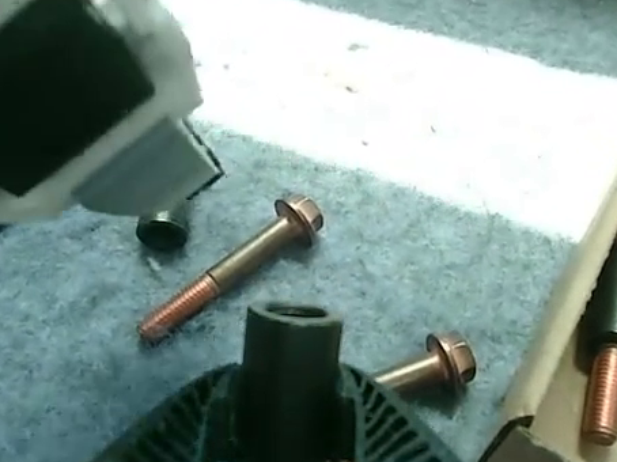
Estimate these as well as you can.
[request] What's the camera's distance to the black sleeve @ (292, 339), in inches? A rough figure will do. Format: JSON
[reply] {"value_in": 5}
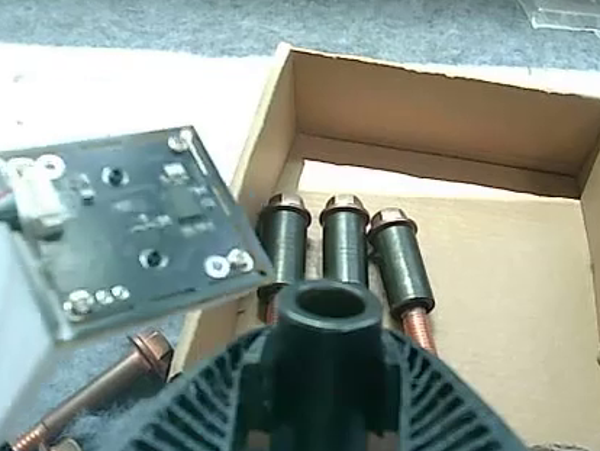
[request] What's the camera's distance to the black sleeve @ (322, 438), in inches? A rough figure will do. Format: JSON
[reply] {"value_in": 4}
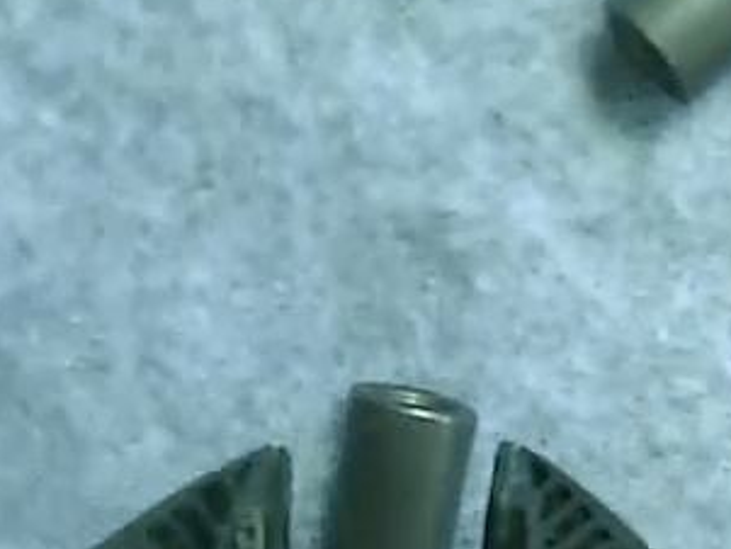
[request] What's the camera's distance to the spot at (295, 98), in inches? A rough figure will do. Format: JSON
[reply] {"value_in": 6}
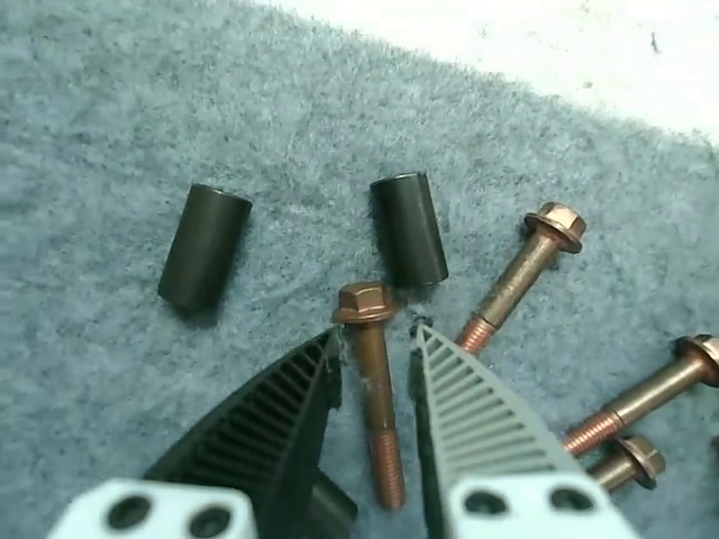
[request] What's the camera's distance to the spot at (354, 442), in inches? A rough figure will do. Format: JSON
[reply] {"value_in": 6}
